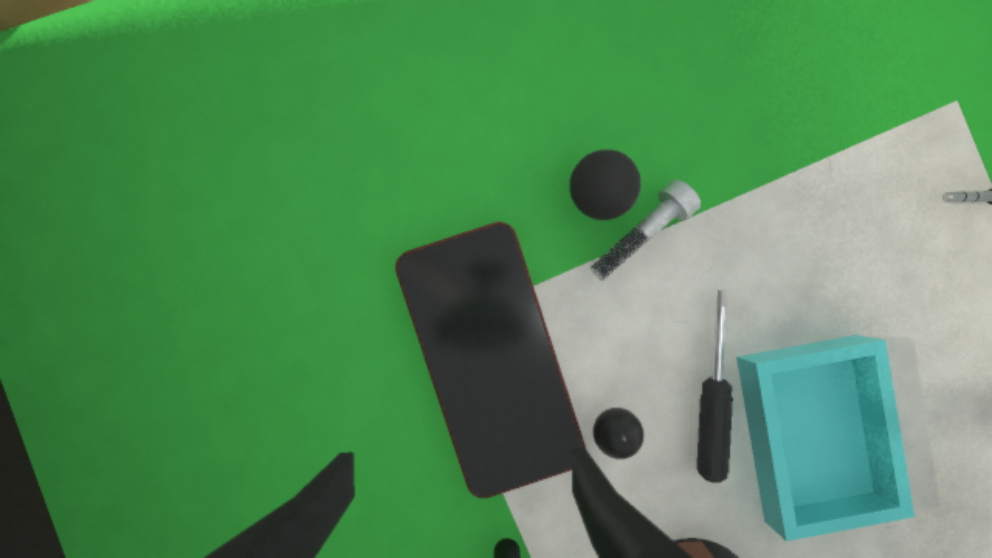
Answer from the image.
Approach-axis distance from fingertips to the tray located at [825, 436], please.
(a) 0.150 m (b) 0.102 m
a
What's the left/right, up/down, in/out move that gets the jaws onto the ball located at [605, 185]?
(a) 0.068 m to the left, then 0.107 m up, then 0.111 m forward (b) 0.068 m to the right, then 0.107 m down, then 0.111 m forward (c) 0.068 m to the left, then 0.107 m down, then 0.111 m forward (d) 0.068 m to the right, then 0.107 m up, then 0.111 m forward
d
Distance the end effector must still advance to draw level with the phone located at [490, 358]?
(a) 0.142 m (b) 0.068 m
a
The gripper must shift which way to line up with the bolt located at [671, 205], left or right?
(a) left (b) right
b
Hey, is the screwdriver located at [715, 409] within 0.35 m of your fingertips right now?
(a) Yes (b) No
a
Which one's closer to the fingers, the ball located at [619, 433] or pixel [901, 127]?
(a) the ball located at [619, 433] (b) pixel [901, 127]
a
what sideways move puts the gripper in line with the tray located at [825, 436]?
(a) 0.213 m to the left (b) 0.213 m to the right
b
